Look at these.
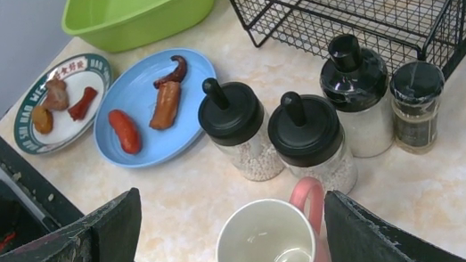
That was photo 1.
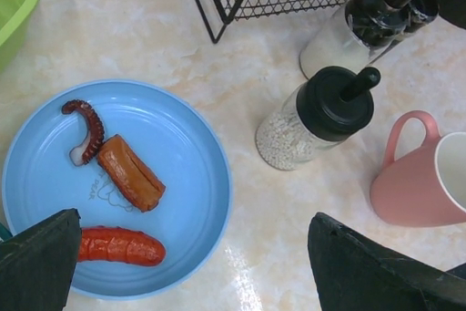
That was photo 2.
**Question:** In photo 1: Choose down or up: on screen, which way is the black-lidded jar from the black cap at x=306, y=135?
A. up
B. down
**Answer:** A. up

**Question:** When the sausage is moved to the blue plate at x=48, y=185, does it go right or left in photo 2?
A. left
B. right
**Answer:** A. left

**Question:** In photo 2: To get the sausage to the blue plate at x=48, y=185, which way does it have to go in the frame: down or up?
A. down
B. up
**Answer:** B. up

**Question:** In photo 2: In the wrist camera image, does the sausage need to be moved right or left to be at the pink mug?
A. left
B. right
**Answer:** B. right

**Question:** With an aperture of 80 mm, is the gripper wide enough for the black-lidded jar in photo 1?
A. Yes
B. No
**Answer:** A. Yes

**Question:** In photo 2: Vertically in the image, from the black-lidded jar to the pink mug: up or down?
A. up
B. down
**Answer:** B. down

